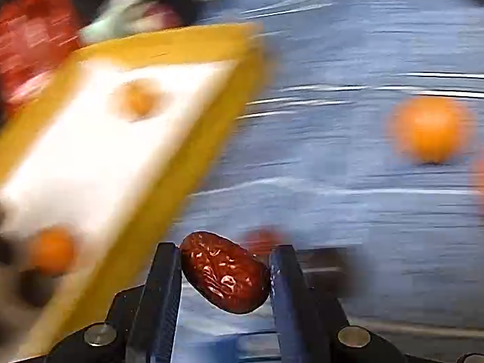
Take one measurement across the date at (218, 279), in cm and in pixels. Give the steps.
Actual size ≈ 1.9 cm
Endpoints: (207, 299), (239, 244)
Apparent size = √((239 - 207)² + (299 - 244)²) = 64 px
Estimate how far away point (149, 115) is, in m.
0.348
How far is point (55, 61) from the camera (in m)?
0.904
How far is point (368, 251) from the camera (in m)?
0.182
